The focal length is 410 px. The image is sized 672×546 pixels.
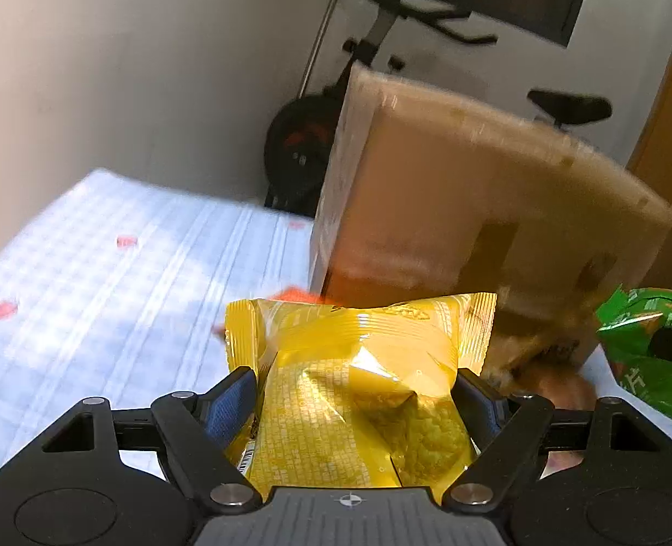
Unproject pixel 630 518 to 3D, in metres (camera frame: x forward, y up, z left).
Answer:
(0.042, -0.039, -0.046)

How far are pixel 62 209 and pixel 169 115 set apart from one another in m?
0.786

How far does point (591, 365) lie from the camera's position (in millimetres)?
401

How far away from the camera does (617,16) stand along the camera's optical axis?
0.845 m

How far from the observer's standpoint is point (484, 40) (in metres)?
1.066

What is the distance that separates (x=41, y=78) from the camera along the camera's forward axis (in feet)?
2.183

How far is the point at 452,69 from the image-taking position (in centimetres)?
122.1

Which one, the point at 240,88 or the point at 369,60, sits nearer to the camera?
the point at 369,60

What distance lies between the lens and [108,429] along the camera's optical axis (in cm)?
7.5

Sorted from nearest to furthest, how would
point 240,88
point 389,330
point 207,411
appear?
point 207,411, point 389,330, point 240,88

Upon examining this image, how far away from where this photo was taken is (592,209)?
247 mm

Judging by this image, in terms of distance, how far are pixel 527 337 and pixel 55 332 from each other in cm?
36.3

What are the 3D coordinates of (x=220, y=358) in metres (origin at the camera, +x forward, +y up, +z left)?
(0.293, -0.064, 0.088)

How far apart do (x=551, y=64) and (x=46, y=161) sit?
1.464m

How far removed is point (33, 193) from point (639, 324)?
1124 millimetres

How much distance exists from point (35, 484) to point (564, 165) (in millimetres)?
292

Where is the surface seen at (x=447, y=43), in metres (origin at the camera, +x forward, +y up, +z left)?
(1.196, 0.786, -0.373)

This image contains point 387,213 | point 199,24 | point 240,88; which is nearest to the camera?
point 387,213

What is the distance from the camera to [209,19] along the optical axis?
0.978 metres

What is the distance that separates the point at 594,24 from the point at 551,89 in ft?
0.934

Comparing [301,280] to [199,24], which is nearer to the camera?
[301,280]

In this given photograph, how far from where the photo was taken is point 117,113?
2.964 feet

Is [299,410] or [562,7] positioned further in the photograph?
[562,7]
